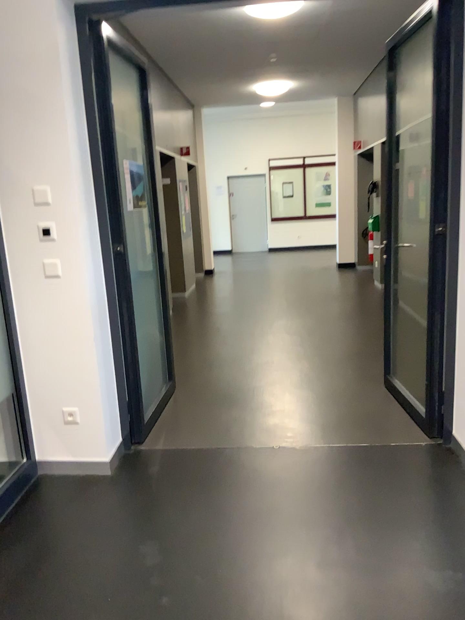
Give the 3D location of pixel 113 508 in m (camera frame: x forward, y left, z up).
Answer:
(2.51, 0.58, -0.97)

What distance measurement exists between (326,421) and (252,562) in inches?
54.6

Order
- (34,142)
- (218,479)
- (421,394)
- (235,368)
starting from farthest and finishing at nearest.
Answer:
(235,368) → (421,394) → (218,479) → (34,142)

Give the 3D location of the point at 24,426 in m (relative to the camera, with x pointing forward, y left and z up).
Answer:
(2.84, 1.15, -0.65)

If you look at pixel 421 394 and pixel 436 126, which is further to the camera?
pixel 421 394

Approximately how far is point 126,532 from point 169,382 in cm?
178

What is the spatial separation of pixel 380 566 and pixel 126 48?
10.00 ft

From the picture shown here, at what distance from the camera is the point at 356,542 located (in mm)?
2160

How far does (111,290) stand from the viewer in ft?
9.45

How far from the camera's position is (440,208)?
273 centimetres

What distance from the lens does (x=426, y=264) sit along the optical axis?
10.0ft

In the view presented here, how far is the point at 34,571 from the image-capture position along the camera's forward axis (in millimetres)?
2117

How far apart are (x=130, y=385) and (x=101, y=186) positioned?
115 cm

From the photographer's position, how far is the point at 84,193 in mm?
2672

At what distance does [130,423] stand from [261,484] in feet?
3.05

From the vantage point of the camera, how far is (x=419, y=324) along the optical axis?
3418 millimetres

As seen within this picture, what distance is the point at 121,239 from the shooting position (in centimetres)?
291

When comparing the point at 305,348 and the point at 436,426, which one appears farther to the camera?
the point at 305,348

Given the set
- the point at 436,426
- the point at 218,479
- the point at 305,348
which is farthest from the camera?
the point at 305,348

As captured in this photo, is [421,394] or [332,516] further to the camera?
[421,394]

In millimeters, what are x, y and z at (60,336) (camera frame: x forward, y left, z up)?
(2709, 906, -149)

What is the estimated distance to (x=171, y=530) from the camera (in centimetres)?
231

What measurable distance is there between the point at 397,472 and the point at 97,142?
2.33 m
